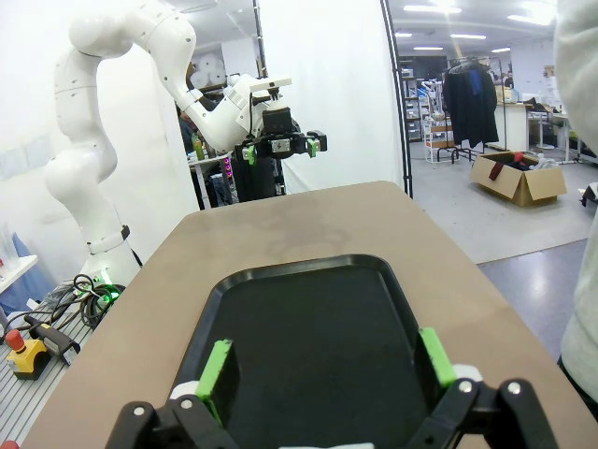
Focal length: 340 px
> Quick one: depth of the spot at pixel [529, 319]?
139.1 cm
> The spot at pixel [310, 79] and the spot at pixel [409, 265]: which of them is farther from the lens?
the spot at pixel [310, 79]
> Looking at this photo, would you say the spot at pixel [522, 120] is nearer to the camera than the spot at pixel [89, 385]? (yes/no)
no
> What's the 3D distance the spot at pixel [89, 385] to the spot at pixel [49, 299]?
60.9 cm
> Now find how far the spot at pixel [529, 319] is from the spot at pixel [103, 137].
191.3 cm
